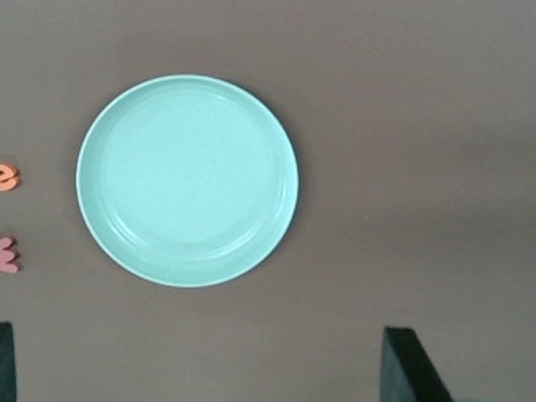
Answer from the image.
With the gripper as reference, the green plate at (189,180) sits to the left.
The forward distance from the fingertips along the gripper's axis to the green plate is 41.4 cm.
